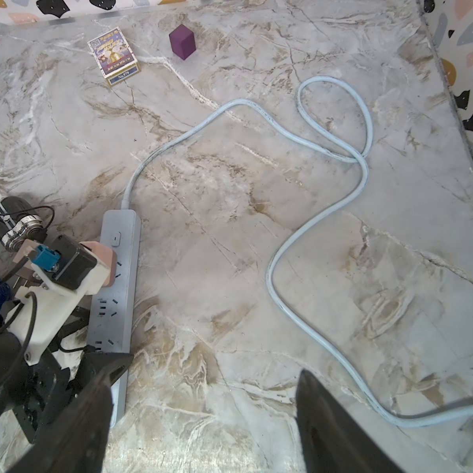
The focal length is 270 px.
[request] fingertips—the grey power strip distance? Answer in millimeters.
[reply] 242 millimeters
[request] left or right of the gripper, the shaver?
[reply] left
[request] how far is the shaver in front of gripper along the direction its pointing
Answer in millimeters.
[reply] 256 millimeters
